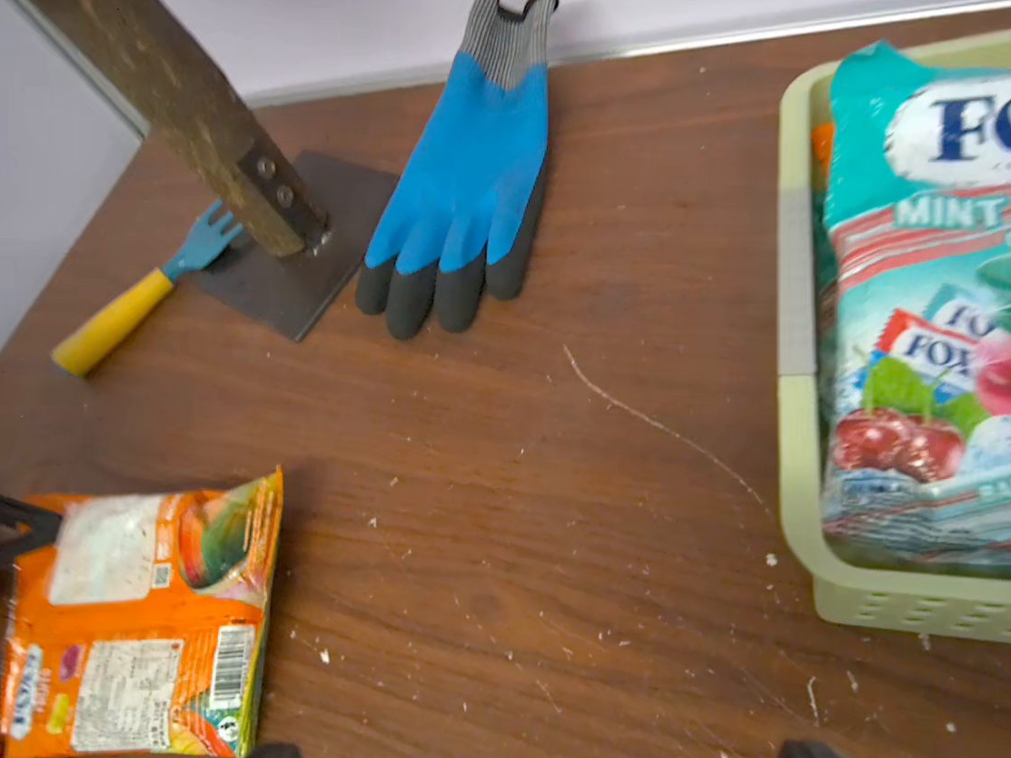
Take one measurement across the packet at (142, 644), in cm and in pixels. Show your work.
Physical size ~ 13.5 cm
Opposite edges: (139, 495), (145, 750)
Size in pixels = sqrt((145 - 139)**2 + (750 - 495)**2) = 255 px
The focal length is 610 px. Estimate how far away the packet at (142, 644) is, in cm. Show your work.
Distance from the camera = focal length * physical size / size in pixels = 610 * 13.5 / 255 = 32.3 cm
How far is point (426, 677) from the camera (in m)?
0.290
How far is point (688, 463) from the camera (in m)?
0.297
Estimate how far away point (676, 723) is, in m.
0.246
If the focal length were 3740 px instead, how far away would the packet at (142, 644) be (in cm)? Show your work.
Distance from the camera = focal length * physical size / size in pixels = 3740 * 13.5 / 255 = 198.0 cm
